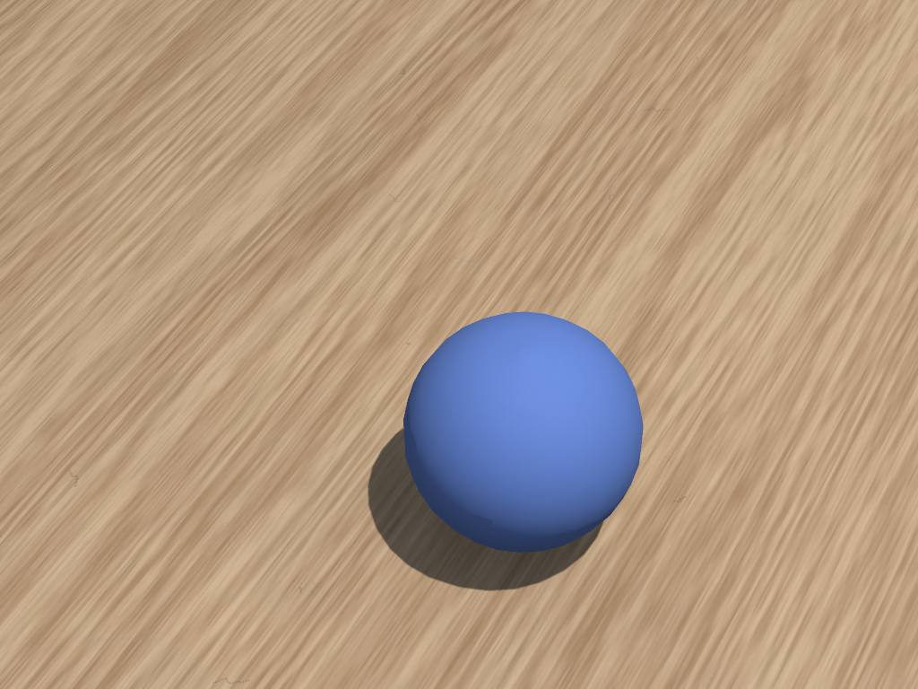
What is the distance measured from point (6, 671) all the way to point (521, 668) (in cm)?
9.9

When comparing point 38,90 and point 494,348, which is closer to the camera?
point 494,348

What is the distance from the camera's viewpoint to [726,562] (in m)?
0.337

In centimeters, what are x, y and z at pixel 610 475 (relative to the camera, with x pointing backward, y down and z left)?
(-31.4, 2.4, -2.9)

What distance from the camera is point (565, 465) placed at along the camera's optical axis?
307 mm

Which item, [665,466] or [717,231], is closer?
[665,466]

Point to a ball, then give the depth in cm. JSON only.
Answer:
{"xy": [523, 431], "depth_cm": 30.6}

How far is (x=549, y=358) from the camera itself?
12.25 inches

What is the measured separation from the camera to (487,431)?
307 millimetres

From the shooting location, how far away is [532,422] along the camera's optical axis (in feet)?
1.003

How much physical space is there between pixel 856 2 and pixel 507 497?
0.216 meters

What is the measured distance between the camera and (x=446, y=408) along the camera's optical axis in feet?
1.023

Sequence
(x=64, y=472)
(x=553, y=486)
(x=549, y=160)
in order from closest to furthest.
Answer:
(x=553, y=486)
(x=64, y=472)
(x=549, y=160)

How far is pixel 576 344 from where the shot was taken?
316mm

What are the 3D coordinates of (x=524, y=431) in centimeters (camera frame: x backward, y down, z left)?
(-30.6, 1.6, -1.2)

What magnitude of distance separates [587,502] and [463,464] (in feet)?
0.081

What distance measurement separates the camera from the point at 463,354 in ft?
1.035

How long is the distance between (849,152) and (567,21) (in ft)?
0.283
